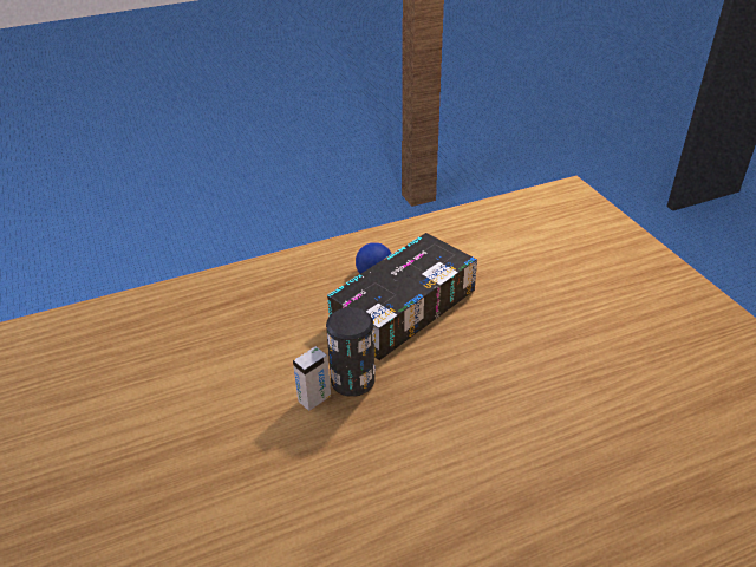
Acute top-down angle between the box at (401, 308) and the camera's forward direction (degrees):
45°
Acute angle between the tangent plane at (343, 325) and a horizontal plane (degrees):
0°
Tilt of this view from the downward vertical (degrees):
51°
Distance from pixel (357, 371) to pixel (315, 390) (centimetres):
6 cm
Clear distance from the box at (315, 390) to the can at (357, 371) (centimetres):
1 cm
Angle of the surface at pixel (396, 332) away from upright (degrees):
0°
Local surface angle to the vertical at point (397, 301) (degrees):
90°
